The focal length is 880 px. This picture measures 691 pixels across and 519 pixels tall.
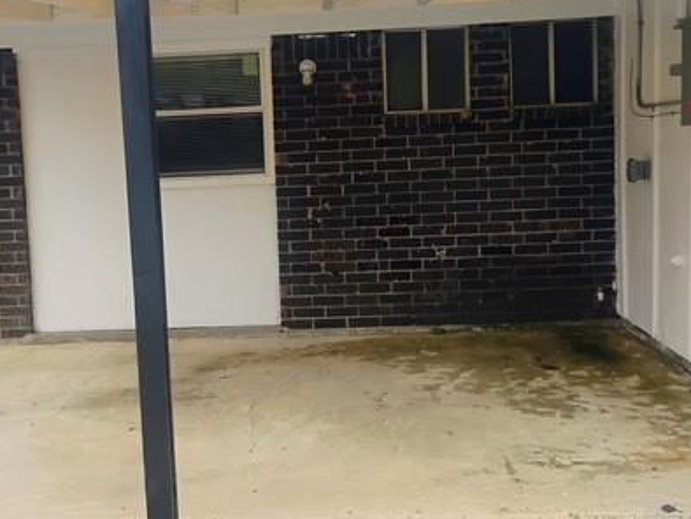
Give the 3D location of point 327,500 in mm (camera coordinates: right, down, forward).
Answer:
(-82, 1011, 3774)

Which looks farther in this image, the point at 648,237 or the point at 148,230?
the point at 648,237

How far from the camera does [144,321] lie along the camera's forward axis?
3145 millimetres

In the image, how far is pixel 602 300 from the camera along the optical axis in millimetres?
6747

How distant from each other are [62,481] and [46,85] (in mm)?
3467

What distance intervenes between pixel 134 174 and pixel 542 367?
3.41 m

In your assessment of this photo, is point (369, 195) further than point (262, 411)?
Yes

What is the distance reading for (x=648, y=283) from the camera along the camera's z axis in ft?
20.2

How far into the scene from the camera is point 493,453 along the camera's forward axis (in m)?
4.29

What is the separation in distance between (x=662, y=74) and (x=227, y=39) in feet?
9.66

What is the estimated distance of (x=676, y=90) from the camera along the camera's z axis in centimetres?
548

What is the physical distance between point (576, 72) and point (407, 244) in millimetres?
1724

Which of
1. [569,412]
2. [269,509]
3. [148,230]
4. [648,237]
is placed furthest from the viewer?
[648,237]

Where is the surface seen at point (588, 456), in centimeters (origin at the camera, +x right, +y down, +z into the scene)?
(111, 90, 424)

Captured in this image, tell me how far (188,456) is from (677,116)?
3.50 metres

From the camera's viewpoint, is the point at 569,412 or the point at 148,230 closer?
the point at 148,230

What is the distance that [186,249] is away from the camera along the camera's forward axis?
665 centimetres

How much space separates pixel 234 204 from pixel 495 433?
2891 millimetres

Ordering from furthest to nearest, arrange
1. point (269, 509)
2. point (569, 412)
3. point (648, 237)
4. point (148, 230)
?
point (648, 237) → point (569, 412) → point (269, 509) → point (148, 230)

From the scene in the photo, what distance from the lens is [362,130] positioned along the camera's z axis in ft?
21.1

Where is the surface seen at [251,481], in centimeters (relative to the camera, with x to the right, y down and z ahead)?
(-42, 99, 399)

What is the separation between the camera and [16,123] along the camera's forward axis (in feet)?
20.8

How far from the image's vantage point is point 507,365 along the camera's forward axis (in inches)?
226
